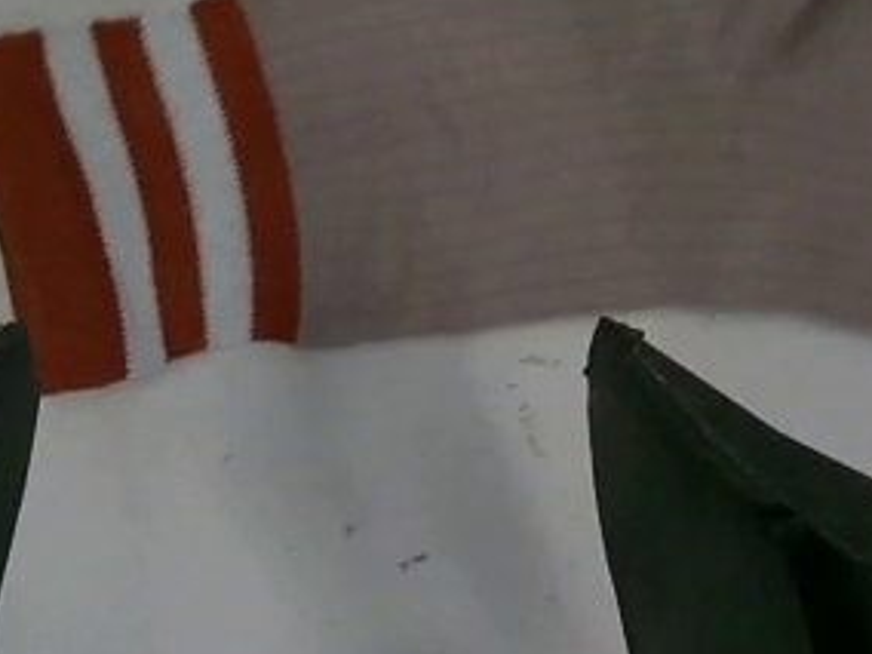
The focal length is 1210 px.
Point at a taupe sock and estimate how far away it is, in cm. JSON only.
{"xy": [729, 87], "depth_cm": 23.9}
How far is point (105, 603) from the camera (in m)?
0.259
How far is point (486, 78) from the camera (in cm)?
24.4
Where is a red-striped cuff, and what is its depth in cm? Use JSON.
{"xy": [127, 136], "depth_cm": 23.3}
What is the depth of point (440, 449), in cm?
25.8
